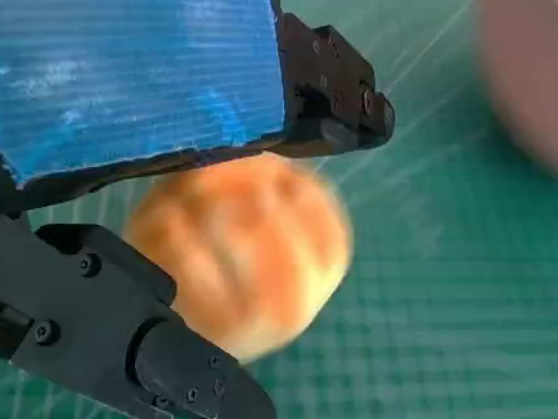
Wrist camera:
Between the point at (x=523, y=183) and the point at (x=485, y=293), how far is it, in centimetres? Estimated: 6.0 cm.
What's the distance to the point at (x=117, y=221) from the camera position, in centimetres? The depth is 19.0 cm.
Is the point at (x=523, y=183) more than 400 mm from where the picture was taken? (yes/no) no
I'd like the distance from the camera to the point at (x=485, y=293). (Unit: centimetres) Maybe 19.5 cm.
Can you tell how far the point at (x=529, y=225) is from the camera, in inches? Somewhere near 8.4 in.
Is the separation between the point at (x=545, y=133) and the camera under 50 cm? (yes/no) yes
